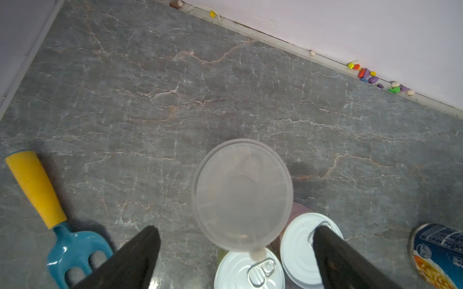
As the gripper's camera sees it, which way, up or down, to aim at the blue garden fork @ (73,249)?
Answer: Down.
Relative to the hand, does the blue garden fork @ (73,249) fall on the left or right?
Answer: Left.
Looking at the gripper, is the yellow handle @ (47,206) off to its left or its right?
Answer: Left.
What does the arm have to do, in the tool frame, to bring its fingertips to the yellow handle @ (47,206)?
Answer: Left 237 mm / down 73 mm / forward 87 mm.
